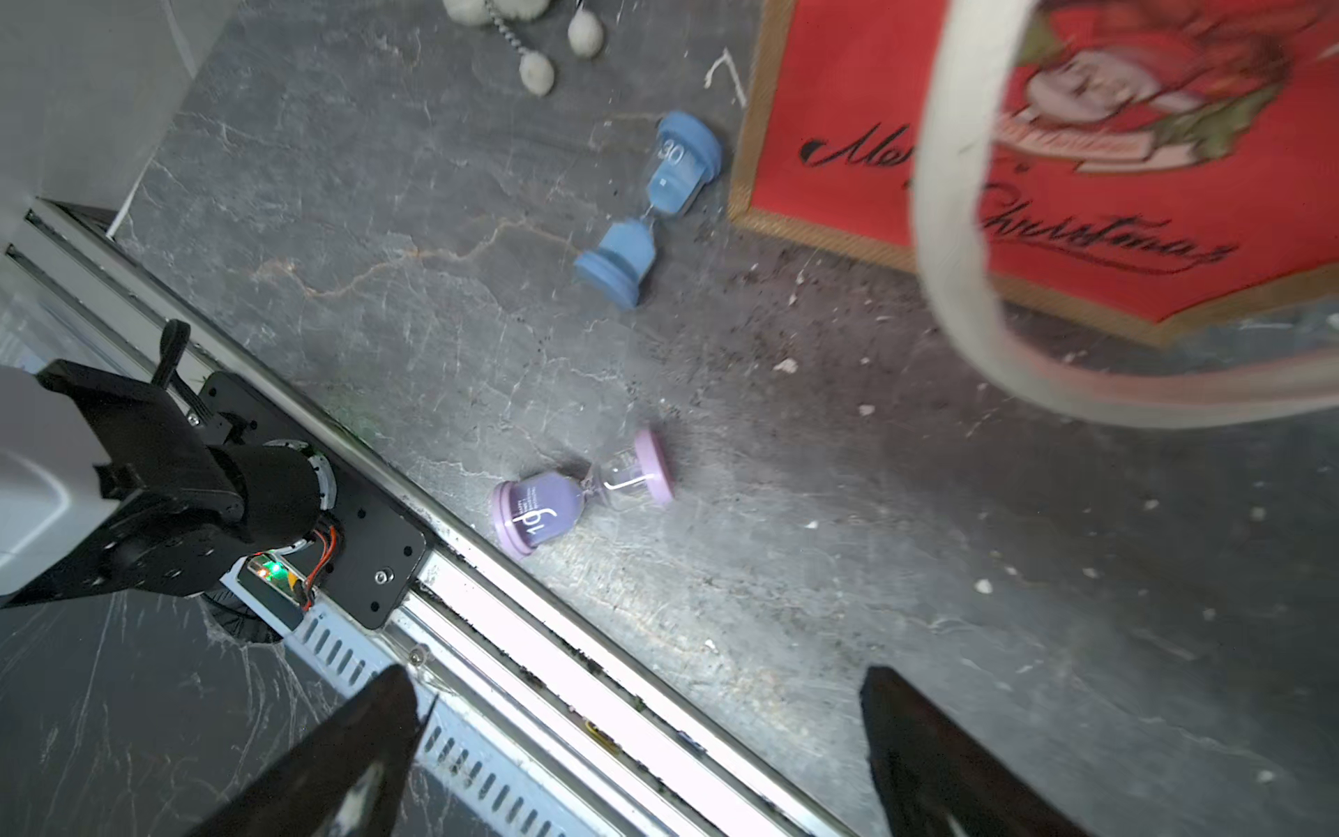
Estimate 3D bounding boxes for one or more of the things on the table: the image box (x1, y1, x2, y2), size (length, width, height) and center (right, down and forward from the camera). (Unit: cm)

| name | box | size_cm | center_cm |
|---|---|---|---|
| white pom-pom | [520, 50, 555, 97] | [1.9, 1.7, 1.9] | [-8.5, -20.8, 30.5] |

